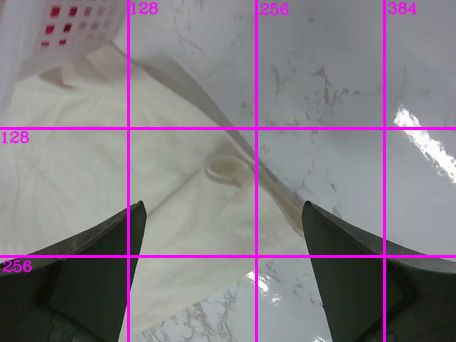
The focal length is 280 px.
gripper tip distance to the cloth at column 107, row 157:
17.0 centimeters
